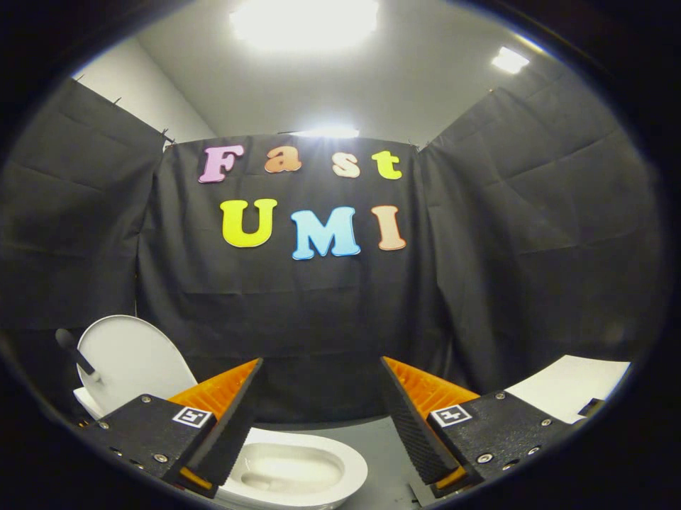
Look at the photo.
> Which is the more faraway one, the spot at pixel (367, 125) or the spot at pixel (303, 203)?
The spot at pixel (367, 125).
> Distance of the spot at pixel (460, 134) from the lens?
1.08 meters.
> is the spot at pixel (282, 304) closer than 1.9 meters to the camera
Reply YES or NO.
YES.
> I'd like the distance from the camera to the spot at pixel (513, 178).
0.75 meters.
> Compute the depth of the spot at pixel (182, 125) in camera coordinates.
1.94 meters.
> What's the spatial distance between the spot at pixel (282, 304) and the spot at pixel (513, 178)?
1.30 meters.
